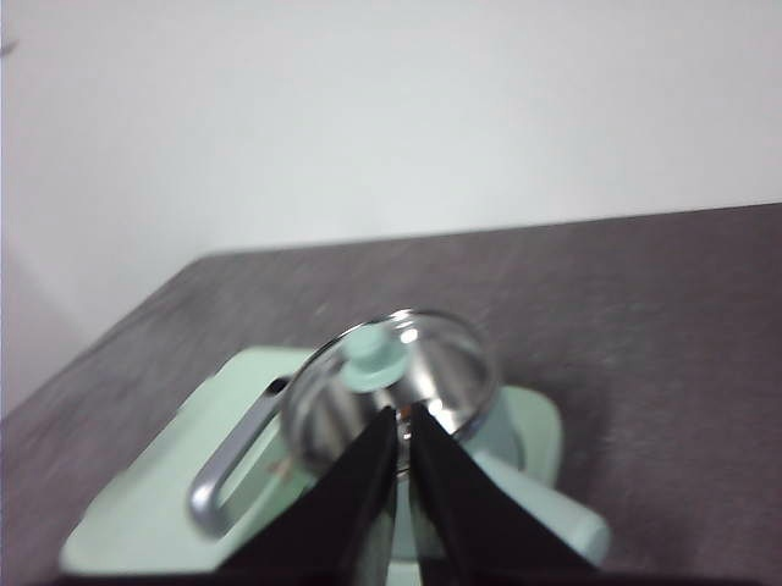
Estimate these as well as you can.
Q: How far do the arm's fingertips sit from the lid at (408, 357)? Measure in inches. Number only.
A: 9.9
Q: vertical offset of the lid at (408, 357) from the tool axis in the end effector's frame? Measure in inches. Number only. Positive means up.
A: -4.1
